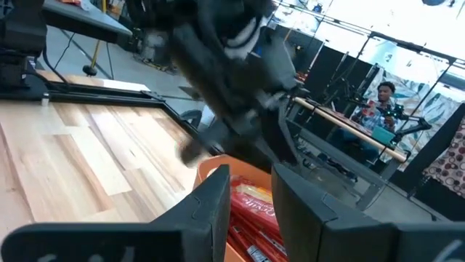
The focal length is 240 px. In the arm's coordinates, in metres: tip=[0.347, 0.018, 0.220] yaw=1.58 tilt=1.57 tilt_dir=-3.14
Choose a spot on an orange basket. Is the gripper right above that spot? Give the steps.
Orange basket: at (241, 169)
Spot straight below the gripper: below the picture
Offset right in the picture ~ 0.064 m
Offset up in the picture ~ 0.266 m
Picture right, in the arm's axes = (cos(yaw), sin(yaw)) = (cos(1.58), sin(1.58)) = (-0.009, 1.000)
Picture up, in the arm's axes = (-sin(yaw), cos(yaw)) = (-1.000, -0.009)
Move = offset right * picture right + offset up * picture up = 0.064 * (-0.009, 1.000) + 0.266 * (-1.000, -0.009) = (-0.267, 0.062) m
New position = tip + move = (0.347, 0.018) + (-0.267, 0.062) = (0.080, 0.080) m
Length of the move = sqrt((-0.267)**2 + 0.062**2) = 0.274 m
Lined up (within 0.02 m)? 0.274 >= 0.02, so no
